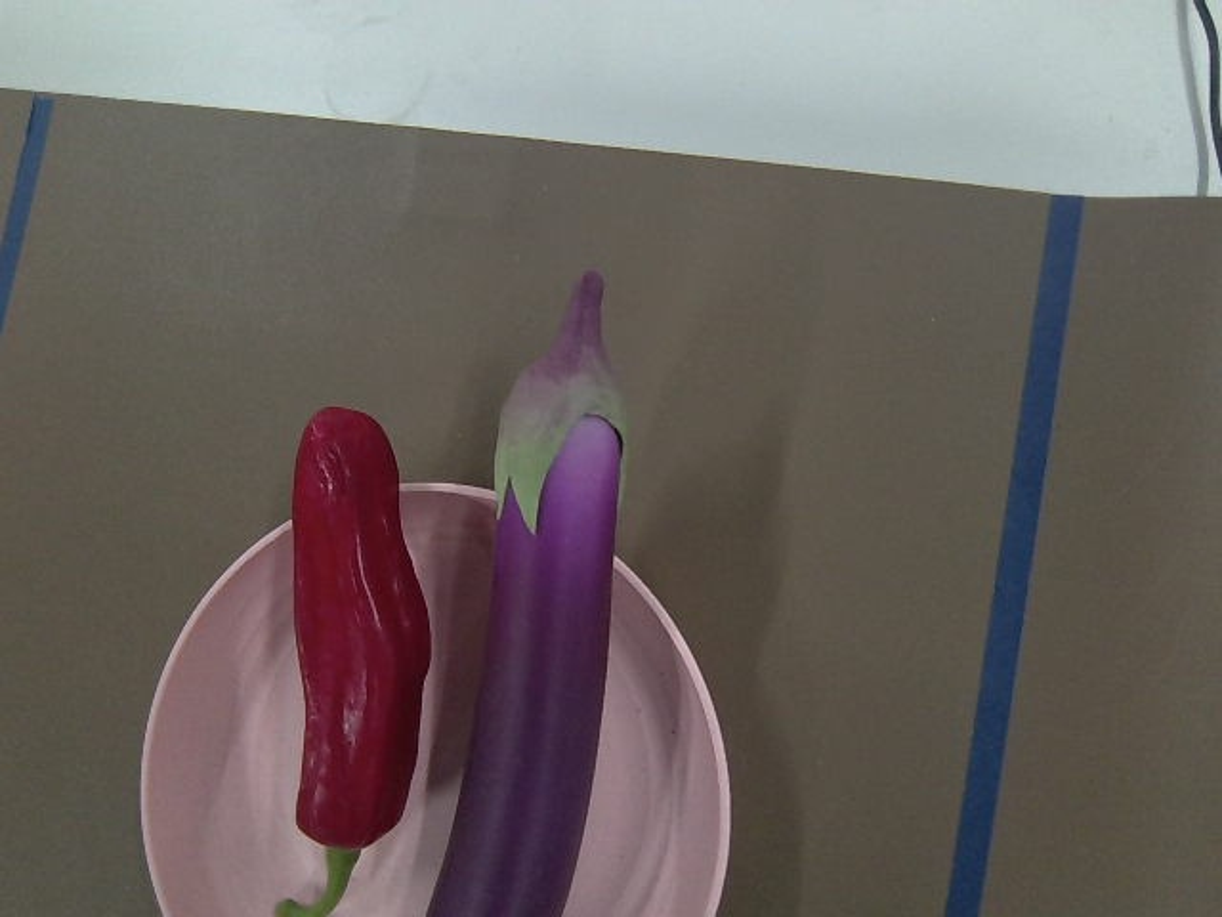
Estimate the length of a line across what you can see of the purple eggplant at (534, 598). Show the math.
Real size ≈ 3.5 cm
Edge pixels: (493, 592), (610, 609)
Apparent size = √((610 - 493)² + (609 - 592)²) = 118 px
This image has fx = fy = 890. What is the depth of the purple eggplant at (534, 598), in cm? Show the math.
Depth = focal length × real size / apparent size = 890 × 3.5 / 118 = 26.4 cm
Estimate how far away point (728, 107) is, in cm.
41.2
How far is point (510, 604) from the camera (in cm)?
25.7
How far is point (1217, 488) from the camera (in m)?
0.277
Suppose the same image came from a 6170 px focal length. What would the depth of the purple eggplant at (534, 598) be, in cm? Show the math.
Depth = focal length × real size / apparent size = 6170 × 3.5 / 118 = 183.0 cm
